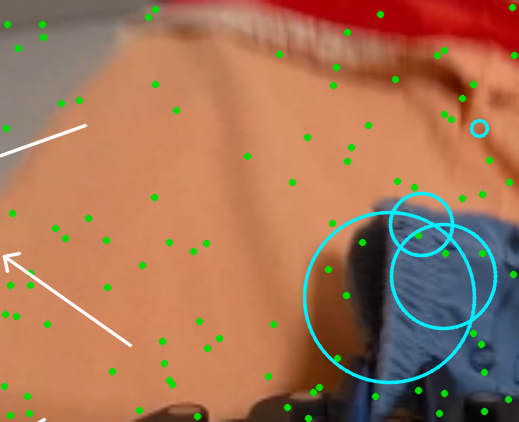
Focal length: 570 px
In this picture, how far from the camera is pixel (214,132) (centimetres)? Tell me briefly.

About 28.1 centimeters.

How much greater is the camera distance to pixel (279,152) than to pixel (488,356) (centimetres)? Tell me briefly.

By about 12.1 centimeters.

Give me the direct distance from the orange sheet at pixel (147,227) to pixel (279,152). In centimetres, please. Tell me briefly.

Straight line: 7.9 centimeters.

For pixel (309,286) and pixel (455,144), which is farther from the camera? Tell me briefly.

Looks like pixel (455,144).

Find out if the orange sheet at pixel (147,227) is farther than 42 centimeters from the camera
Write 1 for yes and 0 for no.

0

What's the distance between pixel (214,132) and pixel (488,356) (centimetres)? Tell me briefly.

roughly 17.6 centimeters

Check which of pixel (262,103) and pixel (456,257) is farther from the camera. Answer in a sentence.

The more distant is pixel (262,103).

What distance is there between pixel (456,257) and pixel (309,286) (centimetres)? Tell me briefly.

~7.0 centimeters

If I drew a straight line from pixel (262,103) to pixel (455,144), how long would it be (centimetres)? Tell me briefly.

Looks like 11.2 centimeters.

